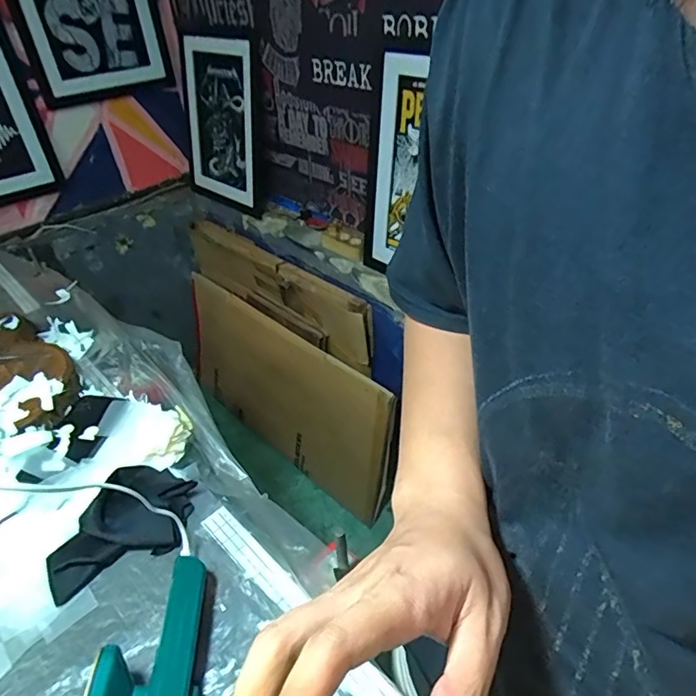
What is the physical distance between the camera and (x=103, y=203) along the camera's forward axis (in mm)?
1669

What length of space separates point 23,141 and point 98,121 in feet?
0.726

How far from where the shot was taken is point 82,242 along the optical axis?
1630 mm

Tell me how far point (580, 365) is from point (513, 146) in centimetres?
10.2

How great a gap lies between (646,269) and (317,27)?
124.5cm

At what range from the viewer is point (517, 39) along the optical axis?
22.1 cm

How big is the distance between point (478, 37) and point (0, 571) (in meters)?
0.670

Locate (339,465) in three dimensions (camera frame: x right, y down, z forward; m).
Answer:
(-0.026, 0.369, 1.565)

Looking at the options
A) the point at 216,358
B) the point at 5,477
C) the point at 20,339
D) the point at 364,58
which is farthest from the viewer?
the point at 216,358

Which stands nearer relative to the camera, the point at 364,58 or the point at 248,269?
the point at 364,58

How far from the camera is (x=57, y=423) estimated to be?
70.8cm

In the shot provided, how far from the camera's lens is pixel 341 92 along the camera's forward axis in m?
1.214

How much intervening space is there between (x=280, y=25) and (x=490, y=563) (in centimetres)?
138.2

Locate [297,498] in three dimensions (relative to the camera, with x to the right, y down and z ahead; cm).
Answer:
(-16.2, 48.3, 160.7)

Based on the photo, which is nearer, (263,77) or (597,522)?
(597,522)

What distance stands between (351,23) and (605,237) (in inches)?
44.89

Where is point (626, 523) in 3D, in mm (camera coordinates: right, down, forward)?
(120, 75, 214)

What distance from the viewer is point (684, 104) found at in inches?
6.46

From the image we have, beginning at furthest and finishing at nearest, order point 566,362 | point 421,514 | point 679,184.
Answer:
point 421,514
point 566,362
point 679,184

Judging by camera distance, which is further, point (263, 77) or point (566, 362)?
point (263, 77)

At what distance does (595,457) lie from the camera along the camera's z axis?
222mm

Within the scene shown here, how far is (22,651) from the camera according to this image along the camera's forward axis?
488 millimetres

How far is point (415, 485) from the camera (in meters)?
0.308
